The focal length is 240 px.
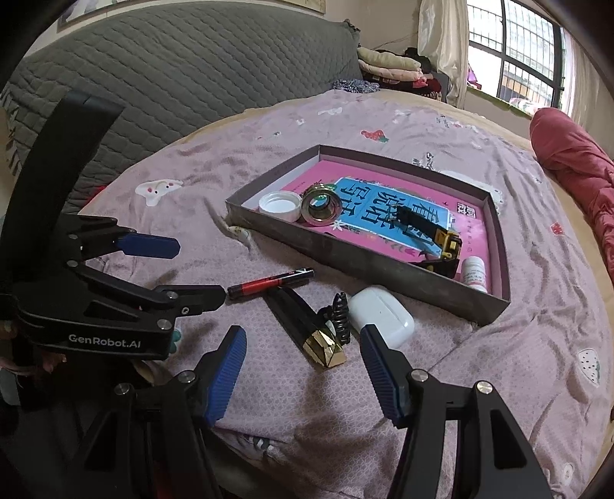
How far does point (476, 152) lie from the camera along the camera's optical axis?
45.0cm

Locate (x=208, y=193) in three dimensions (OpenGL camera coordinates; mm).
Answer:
(-142, 111, -317)

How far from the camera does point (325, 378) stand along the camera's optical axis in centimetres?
15.4

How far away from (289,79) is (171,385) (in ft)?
4.000

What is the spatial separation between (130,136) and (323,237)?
0.647 meters

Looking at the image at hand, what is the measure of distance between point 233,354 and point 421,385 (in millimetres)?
80

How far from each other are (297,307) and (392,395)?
12.2 cm

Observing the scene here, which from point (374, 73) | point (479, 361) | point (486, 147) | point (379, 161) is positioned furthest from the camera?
point (374, 73)

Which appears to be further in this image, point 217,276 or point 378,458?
point 217,276

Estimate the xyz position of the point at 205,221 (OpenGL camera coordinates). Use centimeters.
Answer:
(-12.6, 6.0, -27.7)

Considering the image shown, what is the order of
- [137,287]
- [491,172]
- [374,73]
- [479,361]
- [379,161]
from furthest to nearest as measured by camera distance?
[374,73]
[491,172]
[379,161]
[479,361]
[137,287]

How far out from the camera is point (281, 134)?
486mm

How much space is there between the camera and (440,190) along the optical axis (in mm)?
311

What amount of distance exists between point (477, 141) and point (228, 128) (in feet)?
2.458

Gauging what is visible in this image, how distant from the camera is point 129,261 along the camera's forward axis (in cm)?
24.6

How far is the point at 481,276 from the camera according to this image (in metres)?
0.162

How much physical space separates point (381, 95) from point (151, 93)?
4.012 ft

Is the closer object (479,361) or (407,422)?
(407,422)

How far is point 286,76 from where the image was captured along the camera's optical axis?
0.824 m

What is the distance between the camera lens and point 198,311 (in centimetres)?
13.4

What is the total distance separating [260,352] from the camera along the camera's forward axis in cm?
17.1

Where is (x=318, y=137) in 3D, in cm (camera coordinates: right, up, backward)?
(3.2, 29.6, -47.4)
